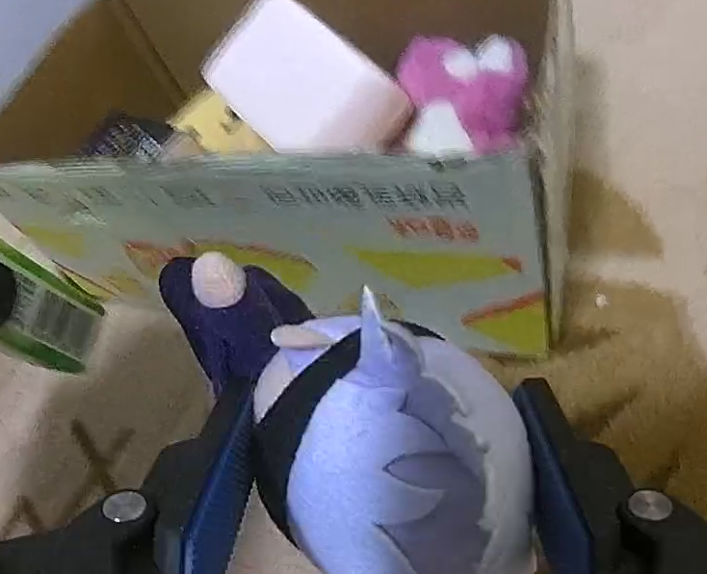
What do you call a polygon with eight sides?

An octagon

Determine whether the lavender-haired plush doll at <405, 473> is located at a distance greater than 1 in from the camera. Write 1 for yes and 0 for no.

1

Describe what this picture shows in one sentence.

A two-jawed gripper holds a plush toy with pale purple hair in front of an open cardboard box with several items inside.

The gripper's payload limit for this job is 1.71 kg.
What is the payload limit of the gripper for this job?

The payload limit is 1.71 kg.

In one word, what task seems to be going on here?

Packing

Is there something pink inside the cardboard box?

Yes, there is a fuzzy pink item in the box.

